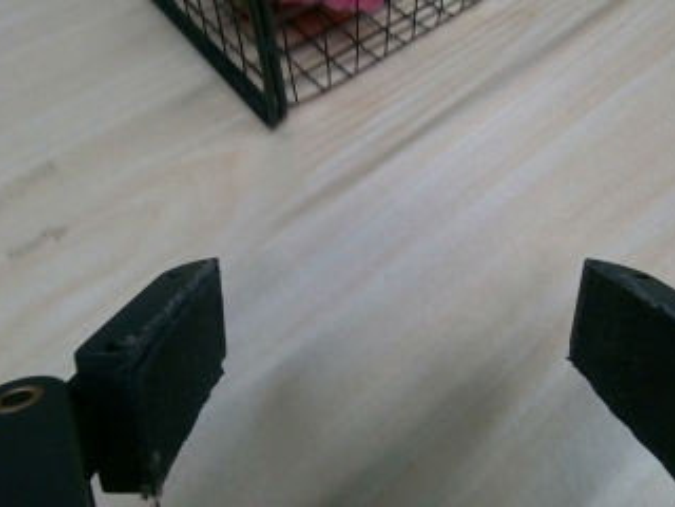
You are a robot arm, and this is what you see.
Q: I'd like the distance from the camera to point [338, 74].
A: About 17.1 cm from the camera.
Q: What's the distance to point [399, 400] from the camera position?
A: Depth: 12.0 cm.
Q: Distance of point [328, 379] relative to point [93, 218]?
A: It's about 9.2 cm.
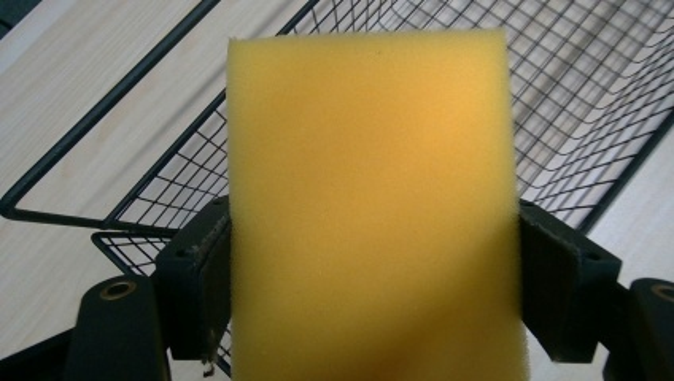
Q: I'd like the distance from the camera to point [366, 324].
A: About 7.9 cm from the camera.
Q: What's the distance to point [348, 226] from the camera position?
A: Depth: 8.0 cm.
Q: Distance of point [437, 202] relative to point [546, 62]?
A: It's about 19.9 cm.
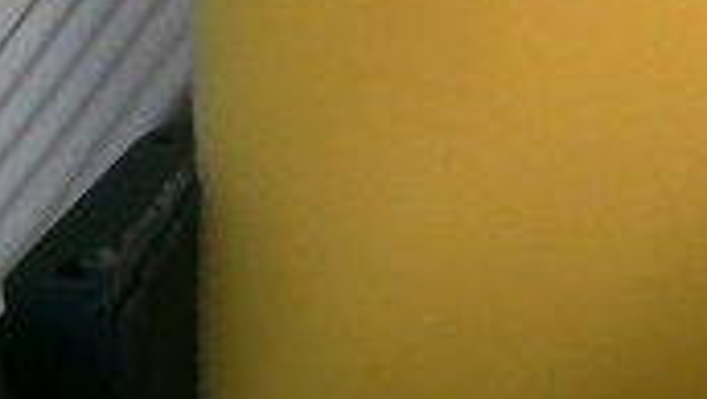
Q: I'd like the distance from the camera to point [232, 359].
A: About 8.6 cm from the camera.
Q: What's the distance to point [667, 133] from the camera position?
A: Depth: 7.7 cm.
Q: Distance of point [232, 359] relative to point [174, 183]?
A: It's about 1.7 cm.
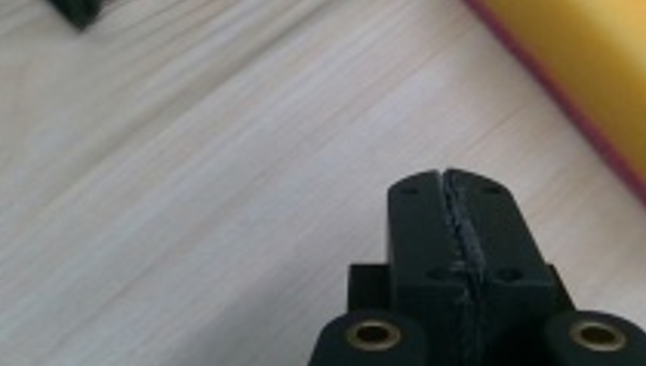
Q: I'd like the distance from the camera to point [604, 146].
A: About 15.8 cm from the camera.
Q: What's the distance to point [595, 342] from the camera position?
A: Depth: 7.1 cm.
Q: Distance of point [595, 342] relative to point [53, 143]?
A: It's about 12.8 cm.
